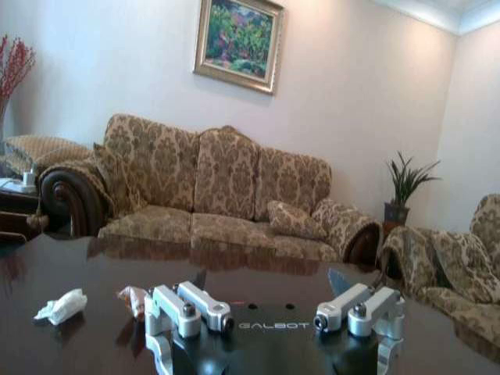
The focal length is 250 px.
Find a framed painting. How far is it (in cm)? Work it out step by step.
Location: (237, 44)
Opposite edges: (197, 40), (280, 48)
Apparent span = sqrt((280 - 197)^2 + (48 - 40)^2) = 83 px
Physical span ≈ 78.8 cm
Depth = focal length * physical span / apparent span = 250 * 78.8 / 83 = 237.3 cm
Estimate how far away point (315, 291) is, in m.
1.02
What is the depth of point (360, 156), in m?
2.81
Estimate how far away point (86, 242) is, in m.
1.04
